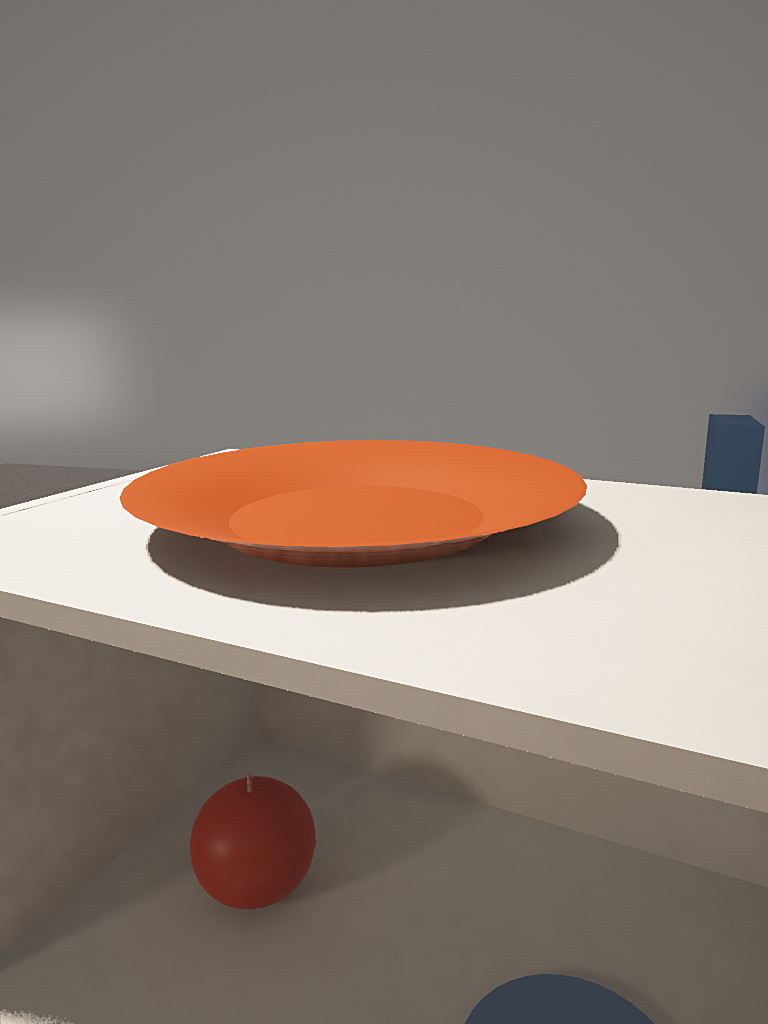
Q1. Is it the case that the plate seen at (353, 499) lies farther from the camera than pixel (178, 707)? (Y/N)
A1. N

Q2. Distance of pixel (628, 797) from the lens? (Unit: cm) No need to be exact.
A2. 42 cm

Q3. what is distance of pixel (586, 565) to the camera
(Unit: cm) No need to be exact.
A3. 26 cm

Q4. Give me the range from the camera to pixel (555, 785). (Unit: cm) No need to be exact.
A4. 44 cm

